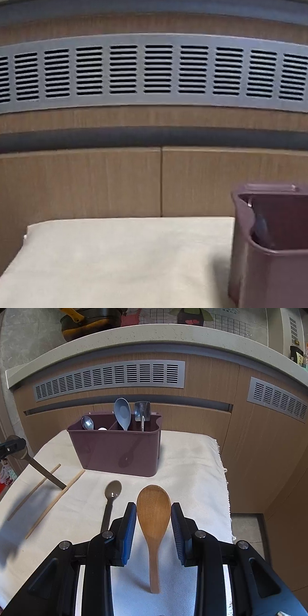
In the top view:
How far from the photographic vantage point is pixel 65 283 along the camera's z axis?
12.61 inches

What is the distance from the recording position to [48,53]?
0.367 meters

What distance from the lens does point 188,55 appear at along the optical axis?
36.4 cm

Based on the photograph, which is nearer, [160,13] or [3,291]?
[3,291]

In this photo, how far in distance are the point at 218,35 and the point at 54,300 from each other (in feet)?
1.014

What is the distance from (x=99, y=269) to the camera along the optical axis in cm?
33.8

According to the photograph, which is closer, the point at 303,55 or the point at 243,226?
the point at 243,226

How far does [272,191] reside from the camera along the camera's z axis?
0.878ft

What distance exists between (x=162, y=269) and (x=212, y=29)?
25.3 centimetres

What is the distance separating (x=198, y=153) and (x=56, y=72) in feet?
0.618

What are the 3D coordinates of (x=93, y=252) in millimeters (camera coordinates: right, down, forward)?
(-68, 103, 365)

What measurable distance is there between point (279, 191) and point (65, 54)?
0.866 feet

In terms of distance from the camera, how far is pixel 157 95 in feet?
1.250

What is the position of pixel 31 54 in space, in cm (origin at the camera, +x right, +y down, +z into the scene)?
(-14.0, -11.6, 36.8)

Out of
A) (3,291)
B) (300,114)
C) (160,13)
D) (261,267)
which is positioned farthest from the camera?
(300,114)

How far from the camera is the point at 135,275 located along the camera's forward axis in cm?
32.8

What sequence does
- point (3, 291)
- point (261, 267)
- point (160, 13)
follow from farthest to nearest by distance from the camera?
point (160, 13), point (3, 291), point (261, 267)

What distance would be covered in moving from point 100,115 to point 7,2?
17.4 centimetres

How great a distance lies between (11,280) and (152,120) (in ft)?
0.747

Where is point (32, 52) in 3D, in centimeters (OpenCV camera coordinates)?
(-13.8, -11.8, 36.7)

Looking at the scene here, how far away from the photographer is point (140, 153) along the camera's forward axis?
0.408m

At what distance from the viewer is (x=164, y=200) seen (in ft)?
1.402

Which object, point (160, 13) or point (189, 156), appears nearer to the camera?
point (160, 13)
